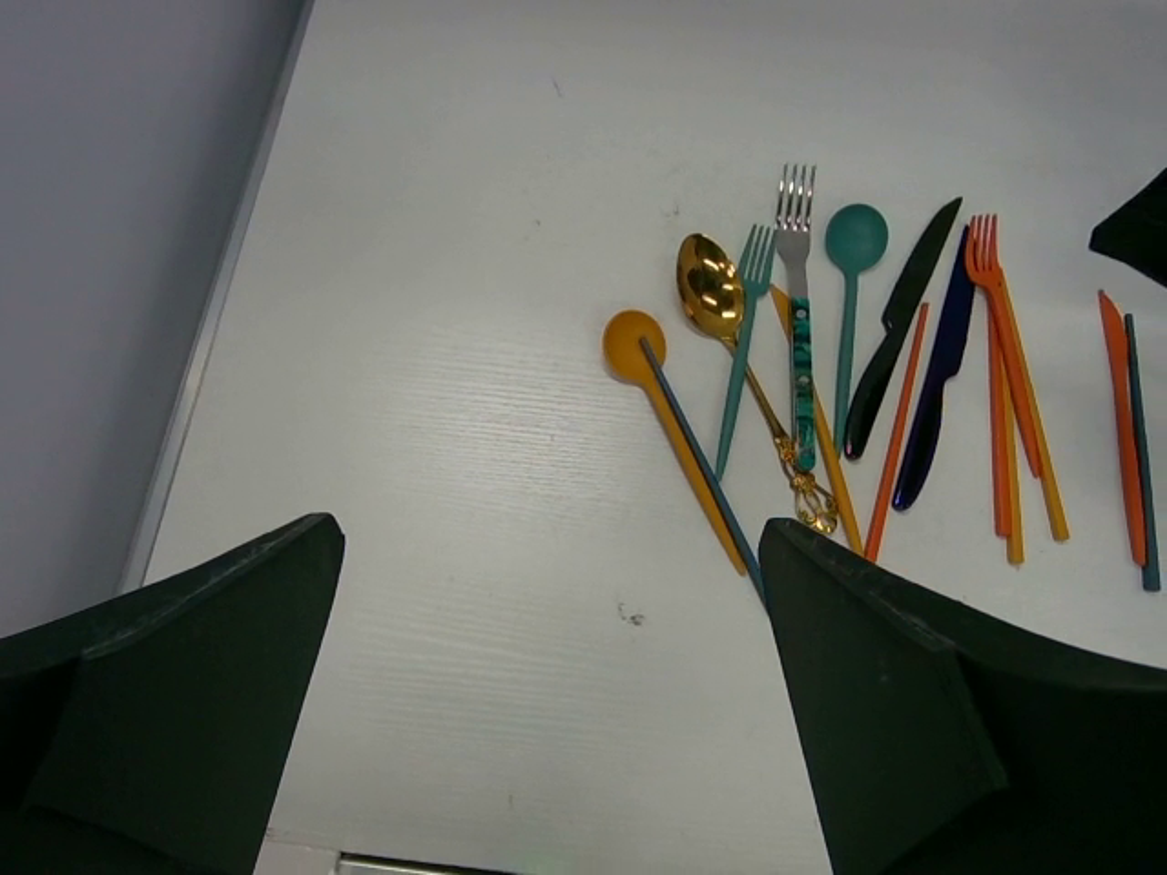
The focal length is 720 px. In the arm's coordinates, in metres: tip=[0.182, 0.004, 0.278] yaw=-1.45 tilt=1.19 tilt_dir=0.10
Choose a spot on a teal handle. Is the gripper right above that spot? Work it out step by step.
Teal handle: at (848, 277)
Going straight down, the gripper lands at: (553, 623)
Error right in the image ≈ 0.194 m
Error up in the image ≈ 0.223 m
Image right, in the arm's axes = (cos(yaw), sin(yaw)) = (cos(-1.45), sin(-1.45)) = (0.121, -0.993)
Image up, in the arm's axes = (-sin(yaw), cos(yaw)) = (0.993, 0.121)
Move = error right × image right + error up × image up = 0.194 × (0.121, -0.993) + 0.223 × (0.993, 0.121) = (0.245, -0.166) m
Target = tip + move = (0.182, 0.004) + (0.245, -0.166) = (0.427, -0.162) m
Length of the move = √(0.245² + (-0.166)²) = 0.296 m
Lined up (within 0.02 m)? 0.296 ≥ 0.02, so no
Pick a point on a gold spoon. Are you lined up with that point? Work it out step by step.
Gold spoon: at (712, 290)
Going straight down, the gripper lands at: (553, 623)
Error right in the image ≈ 0.097 m
Error up in the image ≈ 0.202 m
Image right, in the arm's axes = (cos(yaw), sin(yaw)) = (cos(-1.45), sin(-1.45)) = (0.121, -0.993)
Image up, in the arm's axes = (-sin(yaw), cos(yaw)) = (0.993, 0.121)
Move = error right × image right + error up × image up = 0.097 × (0.121, -0.993) + 0.202 × (0.993, 0.121) = (0.212, -0.072) m
Target = tip + move = (0.182, 0.004) + (0.212, -0.072) = (0.394, -0.068) m
Length of the move = √(0.212² + (-0.072)²) = 0.224 m
Lined up (within 0.02 m)? 0.224 ≥ 0.02, so no
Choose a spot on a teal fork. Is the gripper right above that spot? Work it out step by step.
Teal fork: at (755, 265)
Going straight down, the gripper lands at: (553, 623)
Error right in the image ≈ 0.133 m
Error up in the image ≈ 0.234 m
Image right, in the arm's axes = (cos(yaw), sin(yaw)) = (cos(-1.45), sin(-1.45)) = (0.121, -0.993)
Image up, in the arm's axes = (-sin(yaw), cos(yaw)) = (0.993, 0.121)
Move = error right × image right + error up × image up = 0.133 × (0.121, -0.993) + 0.234 × (0.993, 0.121) = (0.248, -0.104) m
Target = tip + move = (0.182, 0.004) + (0.248, -0.104) = (0.430, -0.100) m
Length of the move = √(0.248² + (-0.104)²) = 0.269 m
Lined up (within 0.02 m)? 0.269 ≥ 0.02, so no
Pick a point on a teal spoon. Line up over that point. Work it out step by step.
Teal spoon: at (857, 228)
Going straight down, the gripper lands at: (553, 623)
Error right in the image ≈ 0.200 m
Error up in the image ≈ 0.254 m
Image right, in the arm's axes = (cos(yaw), sin(yaw)) = (cos(-1.45), sin(-1.45)) = (0.121, -0.993)
Image up, in the arm's axes = (-sin(yaw), cos(yaw)) = (0.993, 0.121)
Move = error right × image right + error up × image up = 0.200 × (0.121, -0.993) + 0.254 × (0.993, 0.121) = (0.276, -0.168) m
Target = tip + move = (0.182, 0.004) + (0.276, -0.168) = (0.458, -0.164) m
Length of the move = √(0.276² + (-0.168)²) = 0.323 m
Lined up before moving (within 0.02 m)? 0.323 ≥ 0.02, so no
